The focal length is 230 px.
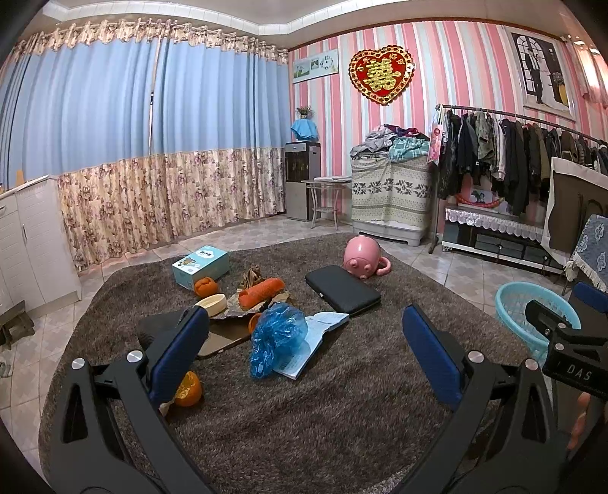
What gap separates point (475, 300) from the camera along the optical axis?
1.152 metres

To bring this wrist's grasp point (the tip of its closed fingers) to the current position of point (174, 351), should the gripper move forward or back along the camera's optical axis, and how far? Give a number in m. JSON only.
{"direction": "back", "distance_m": 0.060}

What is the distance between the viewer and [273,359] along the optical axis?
0.804 ft

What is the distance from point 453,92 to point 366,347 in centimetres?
266.3

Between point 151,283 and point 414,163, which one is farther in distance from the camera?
point 414,163

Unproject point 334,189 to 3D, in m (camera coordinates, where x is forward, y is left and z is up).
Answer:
(2.834, -0.375, 0.650)

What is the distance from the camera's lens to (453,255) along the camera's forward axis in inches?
72.17

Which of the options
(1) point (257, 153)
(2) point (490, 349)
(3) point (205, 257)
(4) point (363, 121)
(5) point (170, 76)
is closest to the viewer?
(2) point (490, 349)

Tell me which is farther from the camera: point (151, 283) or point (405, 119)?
point (405, 119)

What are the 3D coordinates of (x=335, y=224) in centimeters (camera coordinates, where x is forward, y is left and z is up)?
(274.1, -37.1, 21.0)

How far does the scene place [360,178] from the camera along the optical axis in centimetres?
224.6

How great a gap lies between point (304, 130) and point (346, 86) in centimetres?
81.7

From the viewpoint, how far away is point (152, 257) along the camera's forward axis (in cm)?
192.0

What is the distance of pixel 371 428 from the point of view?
17.2 cm

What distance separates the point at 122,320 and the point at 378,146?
222.5cm

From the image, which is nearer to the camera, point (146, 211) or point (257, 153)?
point (146, 211)

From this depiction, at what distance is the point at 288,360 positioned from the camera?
26.3cm

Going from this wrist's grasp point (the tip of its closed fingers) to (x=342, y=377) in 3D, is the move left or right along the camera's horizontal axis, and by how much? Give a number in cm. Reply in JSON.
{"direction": "right", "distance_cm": 4.5}

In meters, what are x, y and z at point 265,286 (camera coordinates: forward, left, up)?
(0.364, 0.060, -0.071)

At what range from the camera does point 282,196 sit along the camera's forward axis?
3.277 m

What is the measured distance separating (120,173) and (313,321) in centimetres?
232.1

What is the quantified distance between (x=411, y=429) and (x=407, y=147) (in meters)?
2.148

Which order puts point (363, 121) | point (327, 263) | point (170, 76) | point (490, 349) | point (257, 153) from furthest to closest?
point (257, 153), point (363, 121), point (170, 76), point (327, 263), point (490, 349)

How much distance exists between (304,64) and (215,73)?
1.334 meters

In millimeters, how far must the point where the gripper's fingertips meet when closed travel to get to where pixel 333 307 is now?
273

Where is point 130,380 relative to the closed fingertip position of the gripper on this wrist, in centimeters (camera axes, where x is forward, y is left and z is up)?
(-8.2, 5.4, -0.8)

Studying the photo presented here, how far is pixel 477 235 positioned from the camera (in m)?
1.701
